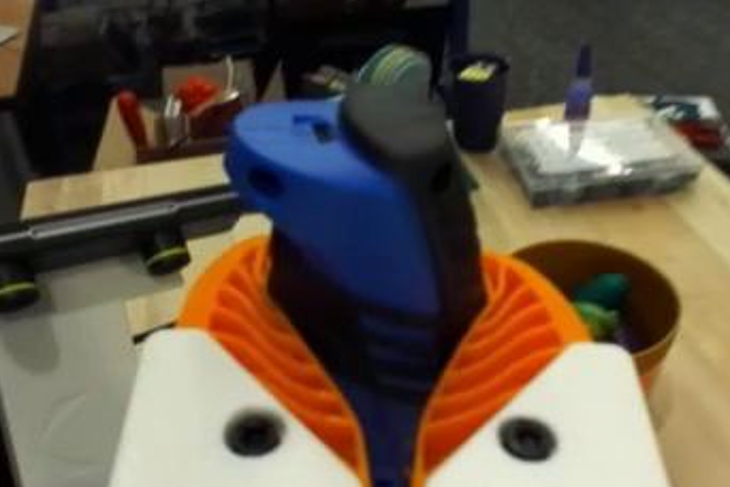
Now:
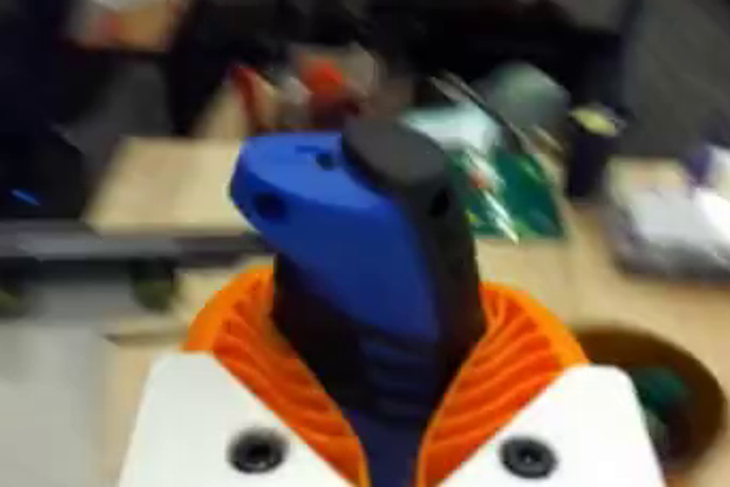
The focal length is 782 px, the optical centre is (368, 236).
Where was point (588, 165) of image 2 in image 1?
[483, 119]
